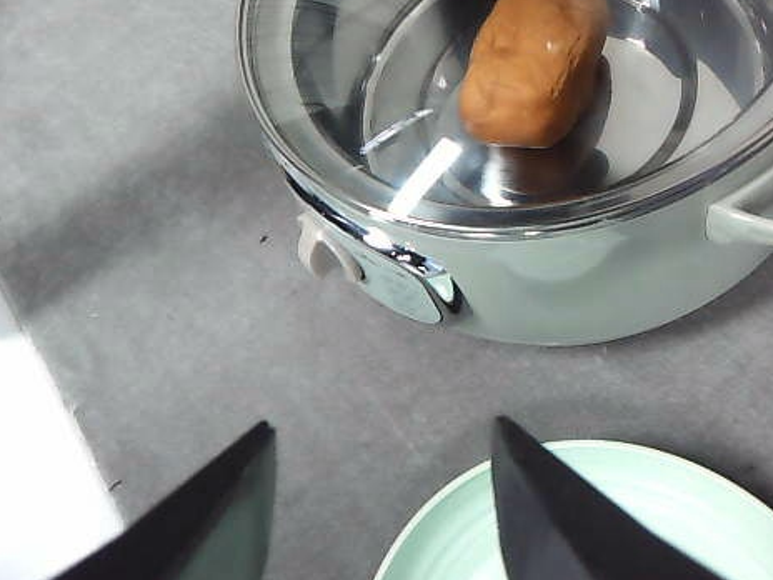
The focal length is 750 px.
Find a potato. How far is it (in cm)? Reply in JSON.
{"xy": [527, 90], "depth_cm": 31.9}
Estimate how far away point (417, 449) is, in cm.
37.2
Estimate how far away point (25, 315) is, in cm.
48.2
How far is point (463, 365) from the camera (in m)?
0.381
